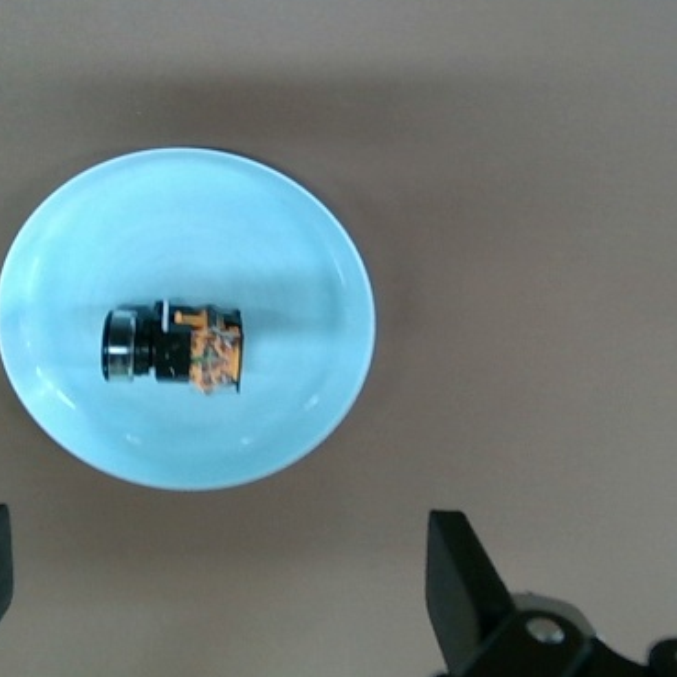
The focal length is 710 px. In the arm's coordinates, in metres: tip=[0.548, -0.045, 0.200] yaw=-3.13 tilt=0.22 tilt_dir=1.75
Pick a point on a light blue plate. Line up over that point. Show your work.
Light blue plate: pixel (197, 228)
Spot straight below the gripper: (230, 257)
Error right in the picture ≈ -0.016 m
Error up in the picture ≈ 0.015 m
Picture right, in the arm's axes = (cos(yaw), sin(yaw)) = (cos(-3.13), sin(-3.13)) = (-1.000, -0.012)
Picture up, in the arm's axes = (-sin(yaw), cos(yaw)) = (0.012, -1.000)
Move = error right × picture right + error up × picture up = -0.016 × (-1.000, -0.012) + 0.015 × (0.012, -1.000) = (0.016, -0.015) m
Goal = tip + move = (0.548, -0.045) + (0.016, -0.015) = (0.564, -0.060) m
Distance to move = √(0.016² + (-0.015)²) = 0.022 m
Lined up already (within 0.02 m)? 0.022 ≥ 0.02, so no
